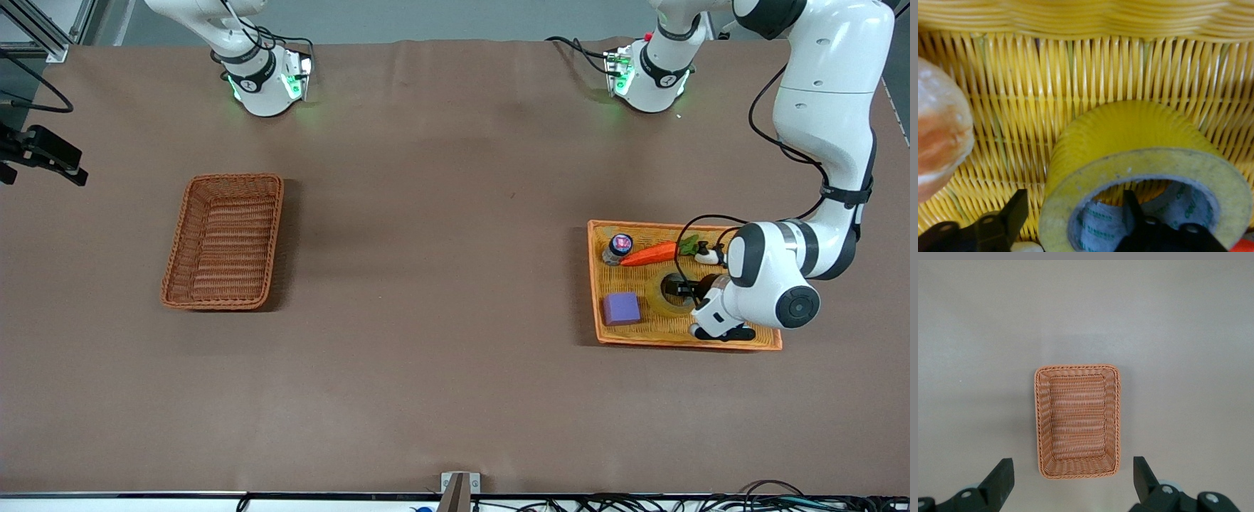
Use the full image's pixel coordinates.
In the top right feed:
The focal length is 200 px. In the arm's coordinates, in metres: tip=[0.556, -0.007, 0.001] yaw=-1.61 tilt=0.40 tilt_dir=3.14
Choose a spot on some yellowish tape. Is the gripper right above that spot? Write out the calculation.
Yellowish tape: at (1128, 131)
Where the gripper would land: (1074, 201)
Error right in the image: about 0.031 m
Error up in the image: about 0.084 m
Image right, in the arm's axes = (cos(yaw), sin(yaw)) = (cos(-1.61), sin(-1.61)) = (-0.039, -0.999)
Image up, in the arm's axes = (-sin(yaw), cos(yaw)) = (0.999, -0.039)
Move = error right * image right + error up * image up = 0.031 * (-0.039, -0.999) + 0.084 * (0.999, -0.039) = (0.083, -0.034) m
New position = tip + move = (0.556, -0.007) + (0.083, -0.034) = (0.639, -0.041) m
Distance to move = sqrt(0.083^2 + (-0.034)^2) = 0.090 m
Lined up (within 0.02 m)? 0.090 >= 0.02, so no
